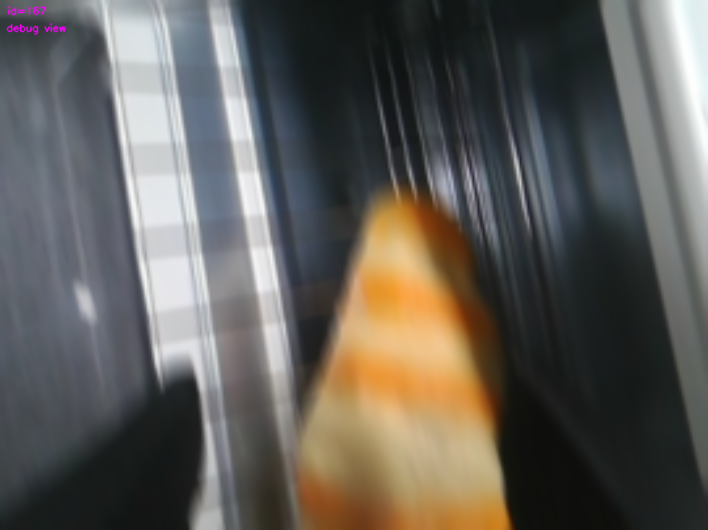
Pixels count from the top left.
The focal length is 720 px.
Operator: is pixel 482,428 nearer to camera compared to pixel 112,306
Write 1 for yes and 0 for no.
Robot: 1
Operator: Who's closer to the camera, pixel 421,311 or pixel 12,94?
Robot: pixel 421,311
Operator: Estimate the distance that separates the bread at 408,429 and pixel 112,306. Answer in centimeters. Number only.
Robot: 12.4
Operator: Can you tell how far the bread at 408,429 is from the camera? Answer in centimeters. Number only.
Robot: 18.8
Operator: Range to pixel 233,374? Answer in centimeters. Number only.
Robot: 24.0
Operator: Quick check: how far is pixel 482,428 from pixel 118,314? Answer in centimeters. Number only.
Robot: 13.7
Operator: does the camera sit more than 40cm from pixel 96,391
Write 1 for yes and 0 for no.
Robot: 0
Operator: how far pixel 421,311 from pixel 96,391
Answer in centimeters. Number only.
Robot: 12.1
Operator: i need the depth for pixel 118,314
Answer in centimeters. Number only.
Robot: 25.8
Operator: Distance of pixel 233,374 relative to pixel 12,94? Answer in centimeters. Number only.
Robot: 12.2
